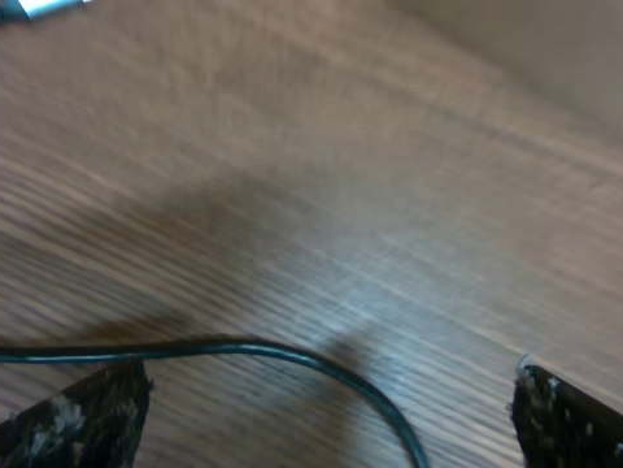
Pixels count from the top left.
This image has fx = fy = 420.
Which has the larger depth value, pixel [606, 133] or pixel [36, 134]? pixel [606, 133]
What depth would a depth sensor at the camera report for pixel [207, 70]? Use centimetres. 18.0
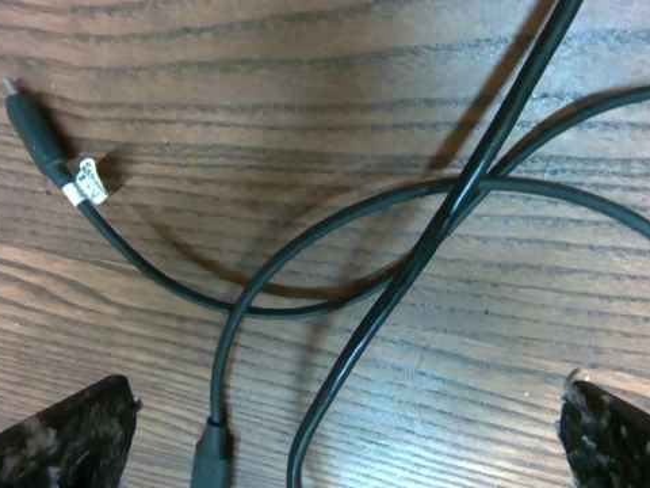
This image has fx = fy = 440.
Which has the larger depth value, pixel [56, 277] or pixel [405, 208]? pixel [56, 277]
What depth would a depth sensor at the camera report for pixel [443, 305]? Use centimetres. 13.6
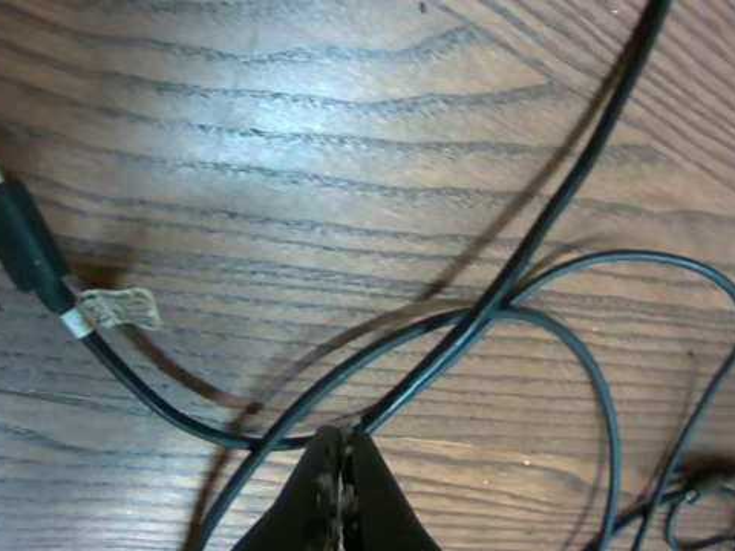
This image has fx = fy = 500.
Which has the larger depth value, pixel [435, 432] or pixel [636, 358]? pixel [636, 358]
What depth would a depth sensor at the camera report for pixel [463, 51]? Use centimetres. 13.0
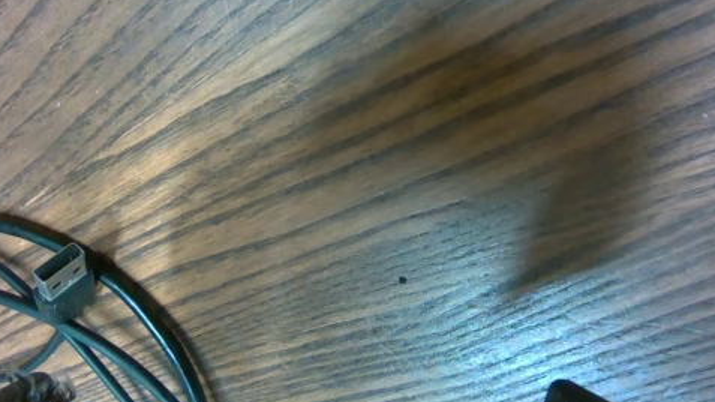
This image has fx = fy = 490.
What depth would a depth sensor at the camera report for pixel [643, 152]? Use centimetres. 10.3
